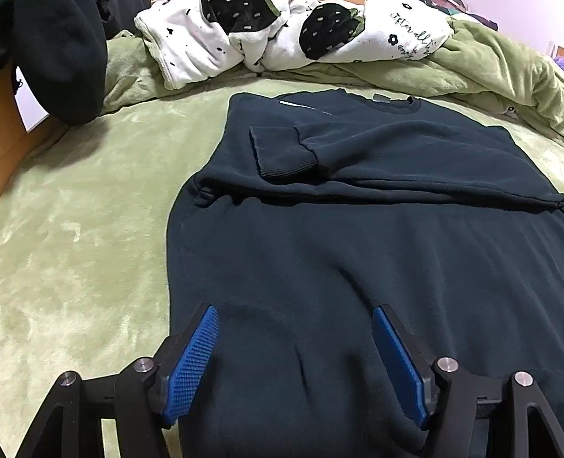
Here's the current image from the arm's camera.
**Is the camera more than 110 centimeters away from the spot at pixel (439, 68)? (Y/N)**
N.

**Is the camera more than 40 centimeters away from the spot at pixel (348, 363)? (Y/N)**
N.

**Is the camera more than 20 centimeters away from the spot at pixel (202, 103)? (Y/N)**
Y.

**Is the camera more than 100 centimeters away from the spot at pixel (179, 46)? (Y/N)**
N.

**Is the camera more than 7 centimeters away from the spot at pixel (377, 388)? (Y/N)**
Y.

